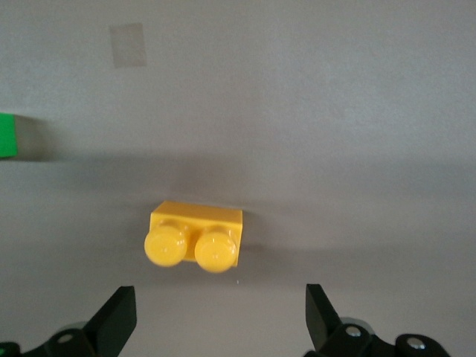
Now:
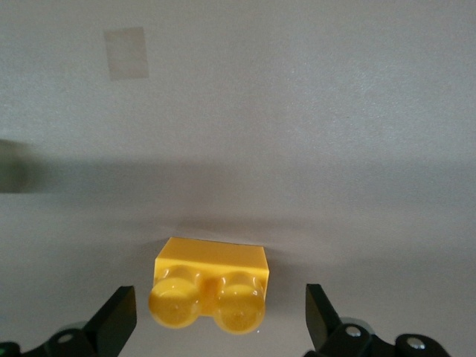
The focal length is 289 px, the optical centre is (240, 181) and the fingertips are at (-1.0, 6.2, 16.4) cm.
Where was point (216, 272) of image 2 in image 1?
[200, 224]
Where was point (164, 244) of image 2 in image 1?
[159, 204]
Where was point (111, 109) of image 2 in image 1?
[116, 92]
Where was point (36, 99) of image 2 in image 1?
[53, 83]
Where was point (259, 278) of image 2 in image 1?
[234, 230]
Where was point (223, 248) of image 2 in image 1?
[207, 209]
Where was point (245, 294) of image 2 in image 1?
[221, 240]
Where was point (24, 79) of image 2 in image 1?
[43, 66]
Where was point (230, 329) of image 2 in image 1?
[208, 266]
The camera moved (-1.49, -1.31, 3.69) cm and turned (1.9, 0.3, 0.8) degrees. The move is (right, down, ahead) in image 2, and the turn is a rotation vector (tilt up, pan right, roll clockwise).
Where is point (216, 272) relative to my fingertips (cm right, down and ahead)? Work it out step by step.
Match in image 1: (200, 224)
Lens distortion: small
Without the rotation = (200, 224) rotated by (-1.9, -0.3, -0.8) degrees = (199, 234)
Shift in y = 234 - 272 = -38 px
Pixels from centre = 234 - 181 = 53 px
Depth = (focal length * move down - pixels from centre * move ahead) / shift = (289 * (-1.31) - 53 * 3.69) / (-38) = (-378.59 - 195.57) / (-38) = -574.16 / (-38) = 15.1 cm
Right of the camera = (x - centre x) * depth / focal length = (216 - 240) * 15.1 / 289 = -1.3 cm
Down from the camera = (y - centre y) * depth / focal length = (272 - 181) * 15.1 / 289 = 4.8 cm
From the fingertips = (right, down, depth) - fingertips = (-1.3, 4.8, 15.1) - (-1.0, 6.2, 16.4) = (-0.3, -1.4, -1.3) cm
Between the fingers? maybe
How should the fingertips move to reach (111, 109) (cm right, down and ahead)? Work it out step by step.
Match in image 1: (116, 92)
Lens distortion: small
Without the rotation = (116, 92) rotated by (-1.9, -0.3, -0.8) degrees = (114, 104)
Shift in y = 104 - 109 = -5 px, too small to triangulate
Depth by eye ≈ 17.7 cm
Right of the camera = (x - centre x) * depth / focal length = (111 - 240) * 17.7 / 289 = -7.9 cm
Down from the camera = (y - centre y) * depth / focal length = (109 - 181) * 17.7 / 289 = -4.4 cm
From the fingertips = (right, down, depth) - fingertips = (-7.9, -4.4, 17.7) - (-1.0, 6.2, 16.4) = (-6.9, -10.6, 1.3) cm
Between the fingers? no
